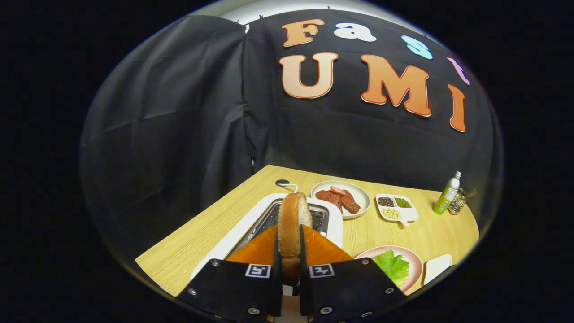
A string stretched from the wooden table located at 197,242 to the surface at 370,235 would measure 470 mm.
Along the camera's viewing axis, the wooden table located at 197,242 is 282 mm out.
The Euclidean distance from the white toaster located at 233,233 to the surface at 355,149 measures 704 mm.
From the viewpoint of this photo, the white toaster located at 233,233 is 145 mm away.
